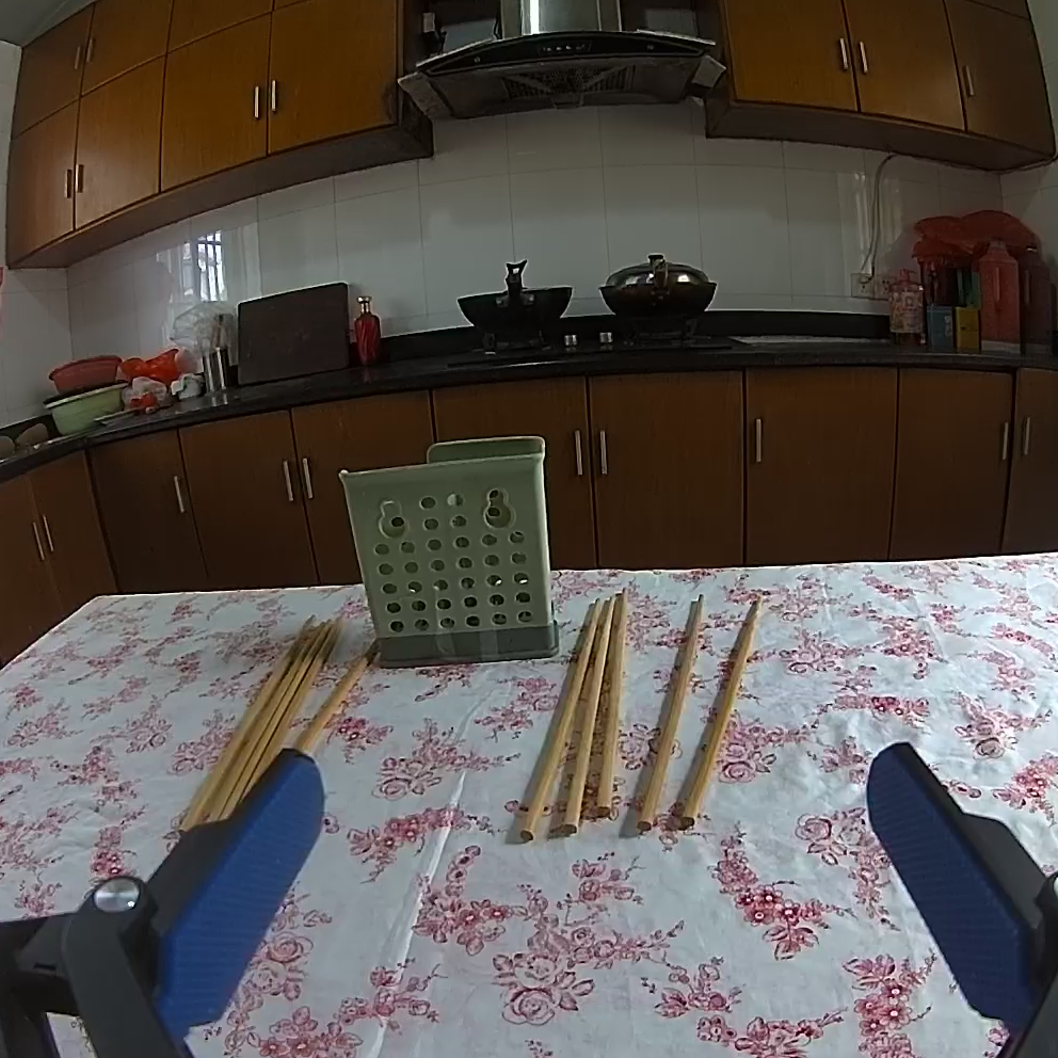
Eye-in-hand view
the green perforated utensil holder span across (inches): 4.9
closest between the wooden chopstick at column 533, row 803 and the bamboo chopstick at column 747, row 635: wooden chopstick
